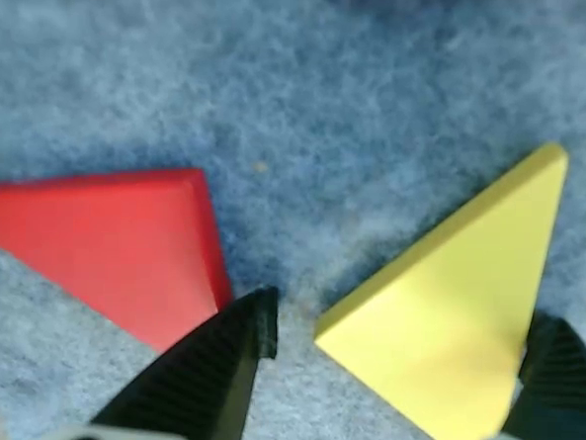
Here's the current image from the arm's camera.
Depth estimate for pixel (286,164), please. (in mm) 101 millimetres
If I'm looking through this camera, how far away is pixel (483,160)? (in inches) 3.6 inches
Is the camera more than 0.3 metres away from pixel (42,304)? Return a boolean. false
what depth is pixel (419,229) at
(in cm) 10.2 centimetres
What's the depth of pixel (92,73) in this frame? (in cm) 9.9 centimetres
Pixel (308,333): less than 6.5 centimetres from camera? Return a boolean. false
